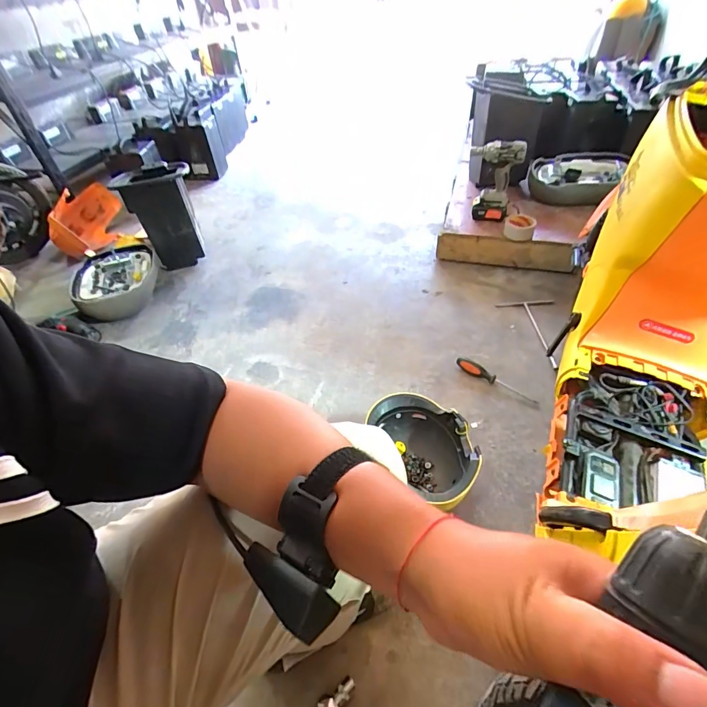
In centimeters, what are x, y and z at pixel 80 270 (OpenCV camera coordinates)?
(-93.3, -28.4, 135.1)

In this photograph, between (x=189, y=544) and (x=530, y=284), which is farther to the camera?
(x=530, y=284)

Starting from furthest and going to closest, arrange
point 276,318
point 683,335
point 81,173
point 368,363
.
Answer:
point 81,173 → point 276,318 → point 368,363 → point 683,335

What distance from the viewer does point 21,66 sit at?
5.642 feet

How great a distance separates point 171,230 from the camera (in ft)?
4.758

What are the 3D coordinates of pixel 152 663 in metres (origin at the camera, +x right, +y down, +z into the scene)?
(-0.160, 0.248, 0.315)

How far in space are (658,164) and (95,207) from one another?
6.307 ft

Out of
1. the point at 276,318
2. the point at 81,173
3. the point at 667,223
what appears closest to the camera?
the point at 667,223

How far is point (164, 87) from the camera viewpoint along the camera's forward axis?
225.1cm

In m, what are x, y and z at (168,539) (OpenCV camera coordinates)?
(-0.161, 0.163, 0.345)

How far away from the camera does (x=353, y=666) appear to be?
0.679 metres

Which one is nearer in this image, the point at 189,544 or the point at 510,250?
the point at 189,544

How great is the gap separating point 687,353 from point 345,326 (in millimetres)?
801

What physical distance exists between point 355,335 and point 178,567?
0.882 metres

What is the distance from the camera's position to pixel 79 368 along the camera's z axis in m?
0.249

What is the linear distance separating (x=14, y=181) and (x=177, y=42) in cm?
133.4

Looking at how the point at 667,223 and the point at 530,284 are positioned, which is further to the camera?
the point at 530,284

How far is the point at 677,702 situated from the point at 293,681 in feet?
2.349

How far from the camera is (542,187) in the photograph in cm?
146.3

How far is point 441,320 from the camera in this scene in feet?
3.972

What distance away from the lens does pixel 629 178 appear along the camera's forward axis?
75.7cm

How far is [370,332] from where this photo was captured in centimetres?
118.3

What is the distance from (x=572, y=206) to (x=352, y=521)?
60.37 inches
